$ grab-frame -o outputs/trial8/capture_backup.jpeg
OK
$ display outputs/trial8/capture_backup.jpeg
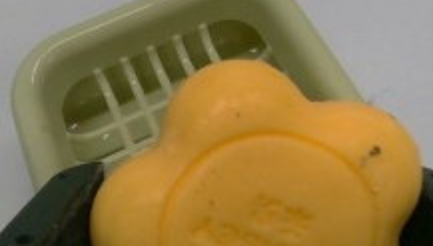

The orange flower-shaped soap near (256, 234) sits 6.9 cm from the camera.
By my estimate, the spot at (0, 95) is 15.6 cm from the camera.
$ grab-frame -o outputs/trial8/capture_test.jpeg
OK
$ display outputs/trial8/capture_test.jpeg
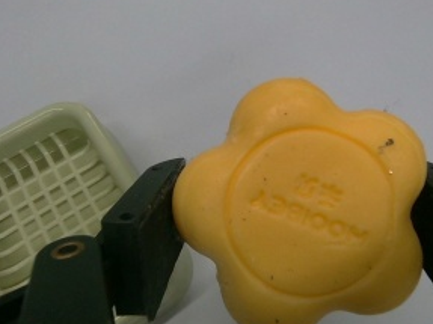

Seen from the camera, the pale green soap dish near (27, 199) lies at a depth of 18.6 cm.
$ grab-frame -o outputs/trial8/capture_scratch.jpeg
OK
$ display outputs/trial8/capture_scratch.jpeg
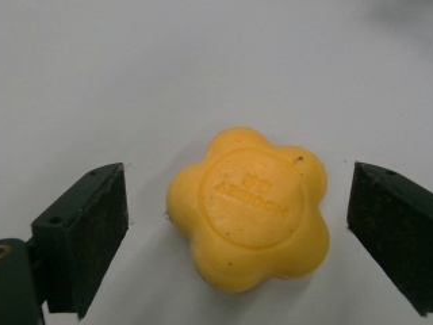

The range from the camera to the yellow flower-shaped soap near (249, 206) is 10.9 cm.
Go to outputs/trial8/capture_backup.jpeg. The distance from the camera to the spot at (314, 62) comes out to 12.0 cm.
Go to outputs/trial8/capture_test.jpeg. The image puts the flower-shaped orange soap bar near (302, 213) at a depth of 6.7 cm.
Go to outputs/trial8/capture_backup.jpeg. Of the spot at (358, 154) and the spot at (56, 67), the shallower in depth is the spot at (358, 154).
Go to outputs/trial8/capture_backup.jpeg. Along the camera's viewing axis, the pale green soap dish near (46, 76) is 12.3 cm out.
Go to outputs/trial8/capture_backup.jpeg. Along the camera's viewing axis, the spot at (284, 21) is 12.6 cm out.
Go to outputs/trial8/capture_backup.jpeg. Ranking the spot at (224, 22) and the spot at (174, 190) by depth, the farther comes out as the spot at (224, 22).
